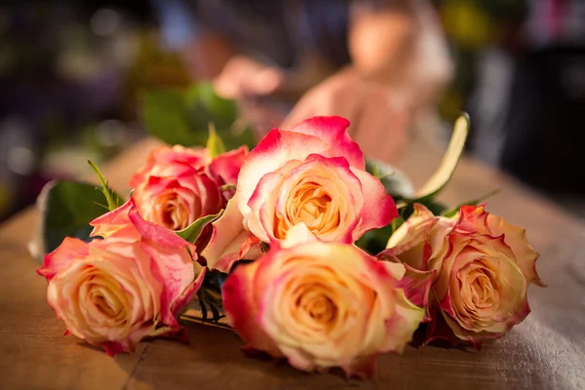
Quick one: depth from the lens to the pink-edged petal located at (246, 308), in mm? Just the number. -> 299
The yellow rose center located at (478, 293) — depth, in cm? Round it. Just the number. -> 33
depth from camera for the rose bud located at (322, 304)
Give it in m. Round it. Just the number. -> 0.30
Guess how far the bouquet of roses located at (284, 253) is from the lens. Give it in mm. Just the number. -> 294
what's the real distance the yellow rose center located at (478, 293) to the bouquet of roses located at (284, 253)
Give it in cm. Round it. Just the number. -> 8
